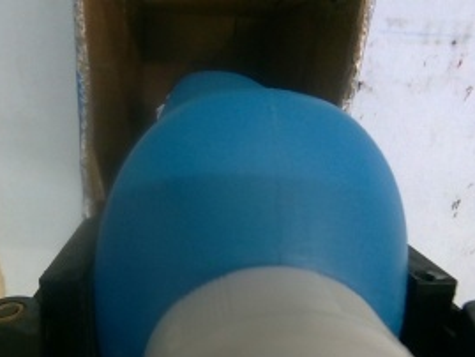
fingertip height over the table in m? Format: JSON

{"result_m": 0.216}

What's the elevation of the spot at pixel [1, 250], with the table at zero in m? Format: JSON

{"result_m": 0.000}

